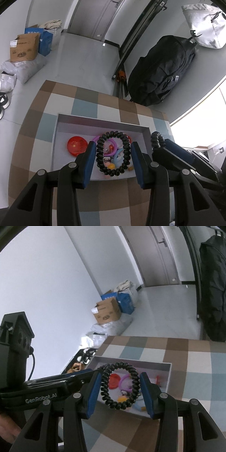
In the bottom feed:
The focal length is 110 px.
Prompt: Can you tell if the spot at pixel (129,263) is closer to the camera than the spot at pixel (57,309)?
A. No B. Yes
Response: A

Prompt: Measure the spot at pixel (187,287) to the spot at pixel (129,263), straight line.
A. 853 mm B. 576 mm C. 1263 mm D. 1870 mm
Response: C

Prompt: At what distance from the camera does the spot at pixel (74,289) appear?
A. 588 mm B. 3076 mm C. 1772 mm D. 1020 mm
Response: D

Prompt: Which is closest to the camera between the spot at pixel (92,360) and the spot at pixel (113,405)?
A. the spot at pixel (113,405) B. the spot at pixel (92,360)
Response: A

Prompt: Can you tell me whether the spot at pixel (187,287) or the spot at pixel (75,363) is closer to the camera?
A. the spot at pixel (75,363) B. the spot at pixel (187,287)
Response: A

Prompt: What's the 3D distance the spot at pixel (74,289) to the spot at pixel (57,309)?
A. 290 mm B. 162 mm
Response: A

